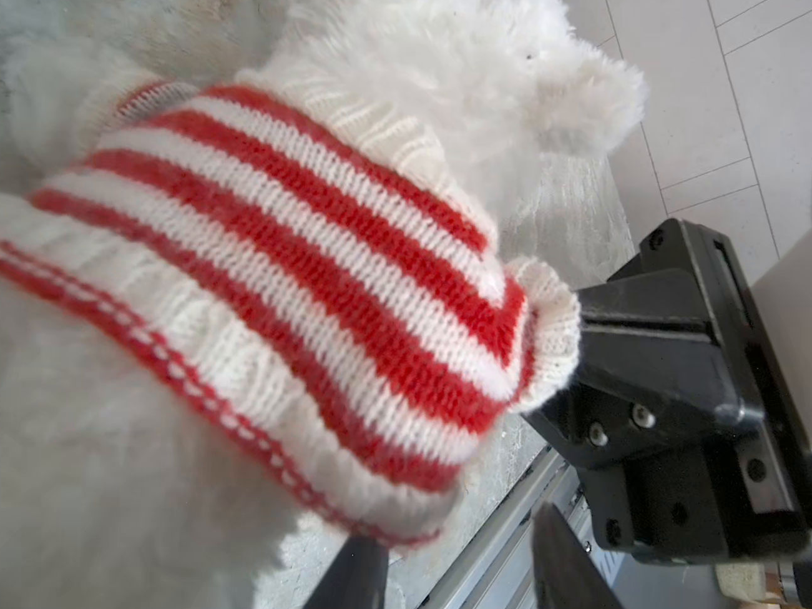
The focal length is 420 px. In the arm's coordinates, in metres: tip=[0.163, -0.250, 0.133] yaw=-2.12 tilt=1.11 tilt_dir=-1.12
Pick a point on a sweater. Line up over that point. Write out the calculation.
Sweater: pixel (269, 288)
Where the gripper would land: (228, 505)
Gap right in the image ~ -0.048 m, after correcting for the viewing angle (in raw pixels, the point is right of the landing spot)
Gap up in the image ~ 0.041 m
Image right, in the arm's axes = (cos(yaw), sin(yaw)) = (cos(-2.12), sin(-2.12)) = (-0.522, -0.853)
Image up, in the arm's axes = (-sin(yaw), cos(yaw)) = (0.853, -0.522)
Move = gap right * image right + gap up * image up = -0.048 * (-0.522, -0.853) + 0.041 * (0.853, -0.522) = (0.060, 0.020) m
Target = tip + move = (0.163, -0.250) + (0.060, 0.020) = (0.223, -0.230) m
Distance to move = sqrt(0.060**2 + 0.020**2) = 0.063 m
Lined up before the move (within 0.02 m)? 0.063 >= 0.02, so no
